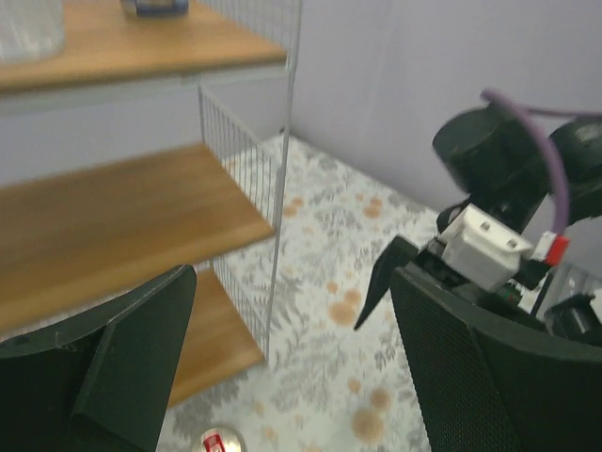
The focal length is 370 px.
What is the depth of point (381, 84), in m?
0.817
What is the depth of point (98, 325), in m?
0.086
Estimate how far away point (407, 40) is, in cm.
73.7
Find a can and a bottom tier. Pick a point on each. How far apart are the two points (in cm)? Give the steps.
Can: at (220, 438), depth ≈ 32.4 cm
Bottom tier: at (220, 347), depth ≈ 51.7 cm
Offset across the image ≈ 4.2 cm
Depth offset = 51.7 - 32.4 = 19.3 cm
Straight-line distance = √(offset across the image² + depth offset²) = √(4.2² + 19.3²) = 19.8 cm
